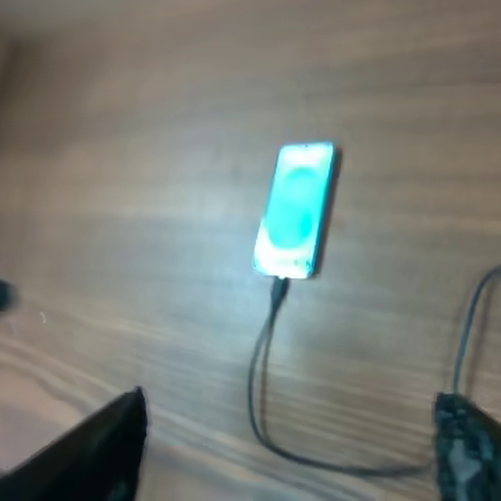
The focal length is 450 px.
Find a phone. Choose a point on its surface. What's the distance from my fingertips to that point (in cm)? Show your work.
Where the fingertips would meet: pixel (292, 415), depth ≈ 9.5 cm
Phone: pixel (292, 223), depth ≈ 47.0 cm
Ahead = object depth - fingertip depth = 47.0 - 9.5 = 37.5 cm
Right of the fingertips ≈ 0.0 cm
Down from the fingertips ≈ -6.2 cm
Distance = √(ahead² + right² + down²) = √(37.5² + 0.0² + (-6.2)²) = 38.0 cm
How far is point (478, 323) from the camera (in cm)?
37.0
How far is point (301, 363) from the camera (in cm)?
42.6
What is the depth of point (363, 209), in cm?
44.9
